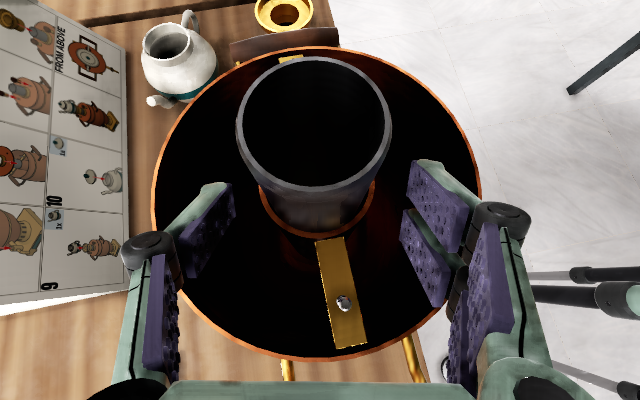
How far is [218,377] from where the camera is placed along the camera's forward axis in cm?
36.9

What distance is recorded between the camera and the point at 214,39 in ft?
1.704

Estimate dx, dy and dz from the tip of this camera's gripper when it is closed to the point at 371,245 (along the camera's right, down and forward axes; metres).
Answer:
(0.059, 0.046, 0.192)

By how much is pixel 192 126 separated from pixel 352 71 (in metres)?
0.118

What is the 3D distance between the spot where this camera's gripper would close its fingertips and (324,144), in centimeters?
5.9

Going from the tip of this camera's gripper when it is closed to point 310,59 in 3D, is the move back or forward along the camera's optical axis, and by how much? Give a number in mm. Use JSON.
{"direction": "back", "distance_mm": 22}

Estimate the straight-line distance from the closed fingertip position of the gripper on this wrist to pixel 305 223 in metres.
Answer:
0.013

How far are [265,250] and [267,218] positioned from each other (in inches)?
1.48

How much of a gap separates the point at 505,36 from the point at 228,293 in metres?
1.841

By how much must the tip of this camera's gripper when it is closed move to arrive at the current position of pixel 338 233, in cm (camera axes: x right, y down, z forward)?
(1.0, 1.2, 2.2)

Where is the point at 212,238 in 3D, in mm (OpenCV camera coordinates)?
(-44, 16, 116)

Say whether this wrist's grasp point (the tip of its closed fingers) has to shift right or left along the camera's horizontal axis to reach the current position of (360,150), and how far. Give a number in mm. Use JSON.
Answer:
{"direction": "right", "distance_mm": 21}

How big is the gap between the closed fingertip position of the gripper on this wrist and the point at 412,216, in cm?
4.5

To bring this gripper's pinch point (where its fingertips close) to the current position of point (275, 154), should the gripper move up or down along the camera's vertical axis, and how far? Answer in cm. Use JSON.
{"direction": "up", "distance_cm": 3.1}

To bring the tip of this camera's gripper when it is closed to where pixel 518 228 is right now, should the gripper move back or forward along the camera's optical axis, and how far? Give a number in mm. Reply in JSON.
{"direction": "back", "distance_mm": 51}

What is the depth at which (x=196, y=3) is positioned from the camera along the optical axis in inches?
21.45

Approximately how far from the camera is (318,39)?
227 mm

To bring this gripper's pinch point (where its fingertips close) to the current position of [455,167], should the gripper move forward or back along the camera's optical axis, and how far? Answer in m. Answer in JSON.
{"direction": "forward", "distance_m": 0.048}

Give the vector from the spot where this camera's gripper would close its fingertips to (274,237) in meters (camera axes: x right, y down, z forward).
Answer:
(-0.054, 0.039, 0.204)

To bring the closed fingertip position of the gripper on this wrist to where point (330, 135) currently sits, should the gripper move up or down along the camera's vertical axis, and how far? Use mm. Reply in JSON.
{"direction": "up", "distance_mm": 43}
